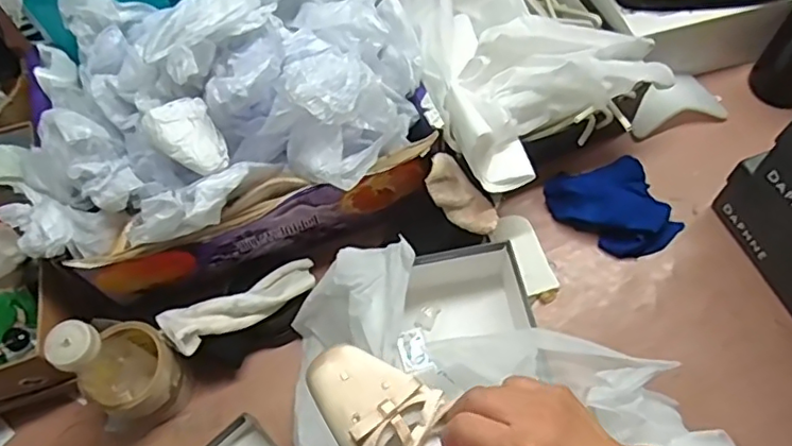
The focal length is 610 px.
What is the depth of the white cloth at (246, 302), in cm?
64.9
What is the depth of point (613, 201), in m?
0.707
